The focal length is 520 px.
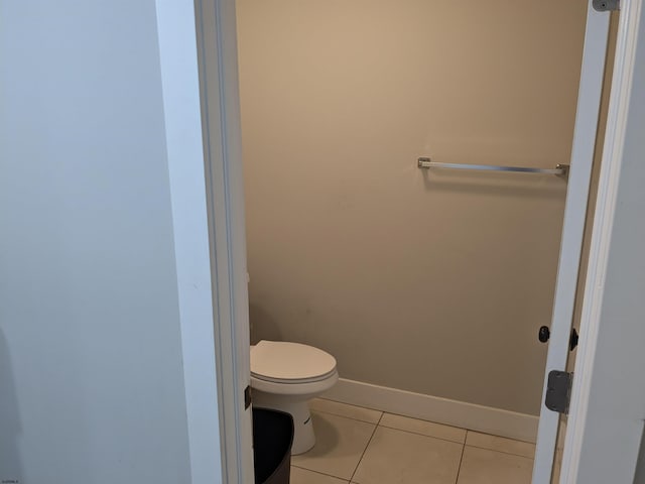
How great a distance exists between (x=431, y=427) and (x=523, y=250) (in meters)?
1.00

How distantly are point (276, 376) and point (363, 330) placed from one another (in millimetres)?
608

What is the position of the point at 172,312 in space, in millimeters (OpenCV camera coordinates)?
(-292, 137, 1007)

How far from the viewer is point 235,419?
106 centimetres

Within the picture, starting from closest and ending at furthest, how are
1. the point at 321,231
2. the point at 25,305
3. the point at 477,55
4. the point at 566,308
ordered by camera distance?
the point at 566,308
the point at 25,305
the point at 477,55
the point at 321,231

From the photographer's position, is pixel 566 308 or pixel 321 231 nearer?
pixel 566 308

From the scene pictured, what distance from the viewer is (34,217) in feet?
3.54

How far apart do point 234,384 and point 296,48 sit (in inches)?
73.0

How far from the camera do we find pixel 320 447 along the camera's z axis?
2.42 metres

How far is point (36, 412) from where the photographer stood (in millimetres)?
1219

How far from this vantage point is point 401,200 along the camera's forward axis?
7.97 ft

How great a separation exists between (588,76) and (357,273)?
1814 mm

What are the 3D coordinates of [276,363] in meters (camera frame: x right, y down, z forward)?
(-0.21, 0.55, 2.35)

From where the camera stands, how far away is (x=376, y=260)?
253 centimetres

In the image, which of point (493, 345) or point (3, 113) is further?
point (493, 345)

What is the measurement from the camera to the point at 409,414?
2.65m

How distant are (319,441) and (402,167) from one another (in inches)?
53.2

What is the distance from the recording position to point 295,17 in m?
2.42

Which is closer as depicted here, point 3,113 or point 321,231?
point 3,113

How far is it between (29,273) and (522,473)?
6.87ft

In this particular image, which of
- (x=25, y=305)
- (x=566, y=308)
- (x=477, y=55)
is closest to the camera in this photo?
(x=566, y=308)

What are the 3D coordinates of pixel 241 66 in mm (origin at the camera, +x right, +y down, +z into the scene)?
(-407, -881, 2584)

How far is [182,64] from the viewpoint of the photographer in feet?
2.81
